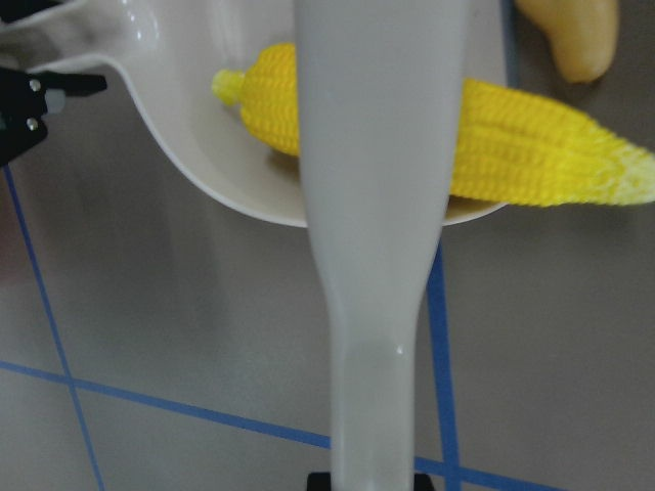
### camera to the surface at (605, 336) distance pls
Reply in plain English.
About 218 millimeters from the camera.

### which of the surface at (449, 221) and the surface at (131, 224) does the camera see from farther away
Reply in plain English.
I'd go with the surface at (131, 224).

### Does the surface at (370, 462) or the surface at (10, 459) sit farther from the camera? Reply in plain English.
The surface at (10, 459) is more distant.

